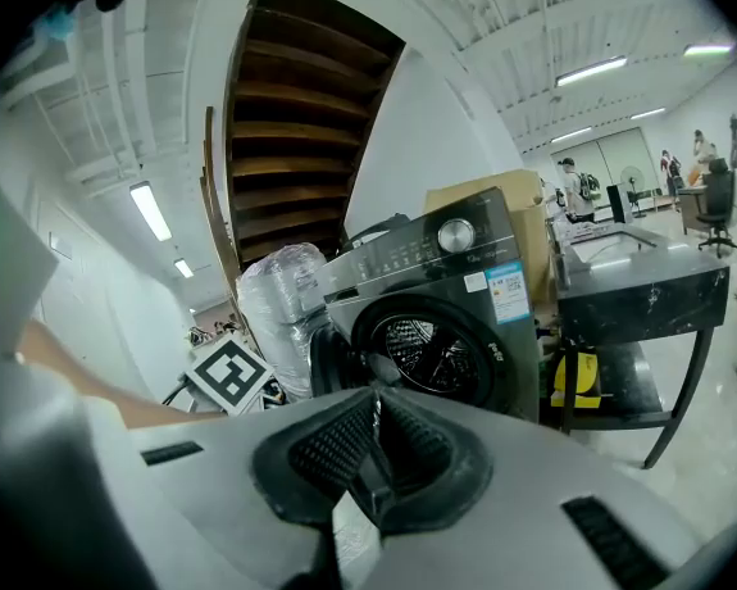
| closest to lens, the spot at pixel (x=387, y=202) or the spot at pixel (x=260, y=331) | The spot at pixel (x=260, y=331) |
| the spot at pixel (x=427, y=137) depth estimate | 1.2 m |
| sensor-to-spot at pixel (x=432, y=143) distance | 1.2 m |
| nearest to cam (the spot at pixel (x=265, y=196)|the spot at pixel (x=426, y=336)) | The spot at pixel (x=426, y=336) |
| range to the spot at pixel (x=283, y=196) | 1.5 m |
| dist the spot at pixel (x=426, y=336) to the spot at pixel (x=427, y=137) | 1.5 m |
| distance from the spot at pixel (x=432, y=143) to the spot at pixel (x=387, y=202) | 0.6 m |
